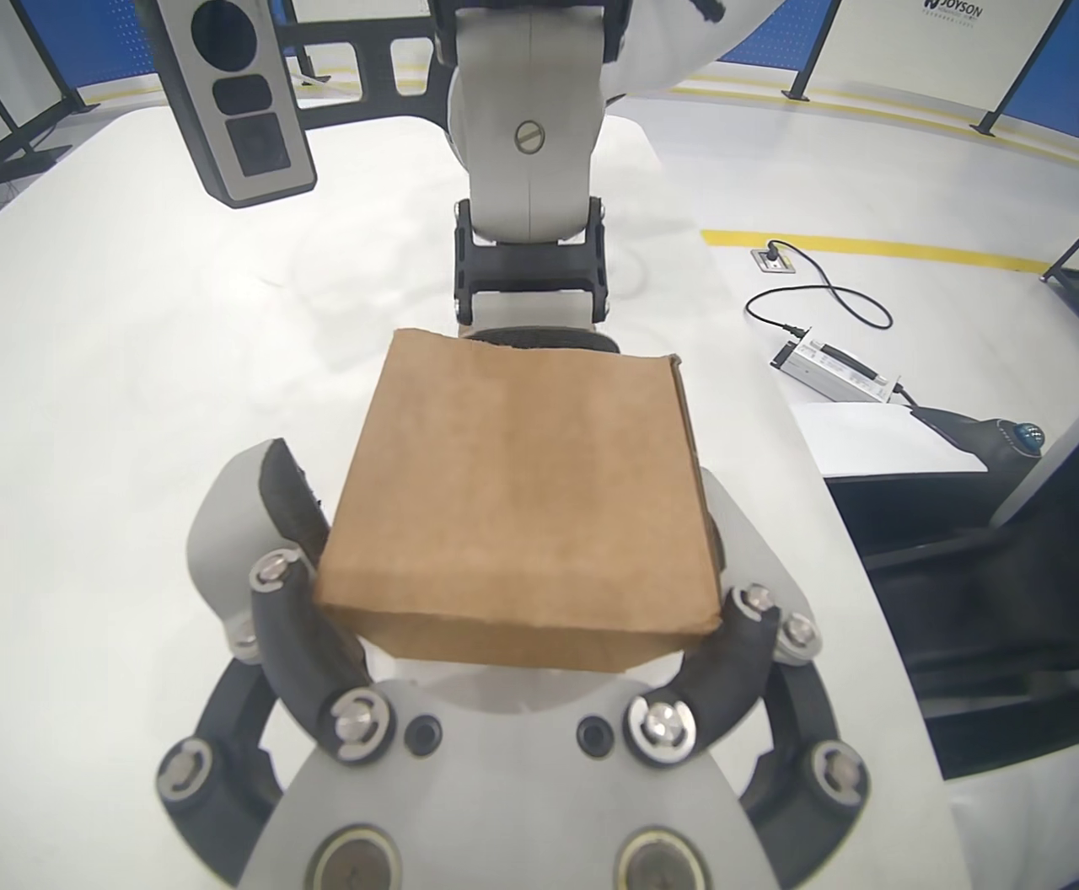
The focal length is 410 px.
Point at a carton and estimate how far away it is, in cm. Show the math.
Pixel: (523, 489)
Edge pixels: (344, 487), (709, 523)
Apparent span = sqrt((709 - 344)**2 + (523 - 487)**2) = 367 px
Real span ~ 8.3 cm
Distance = focal length * real span / apparent span = 410 * 8.3 / 367 = 9.3 cm
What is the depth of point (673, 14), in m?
0.153
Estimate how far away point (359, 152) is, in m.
0.353
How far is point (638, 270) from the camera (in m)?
0.281
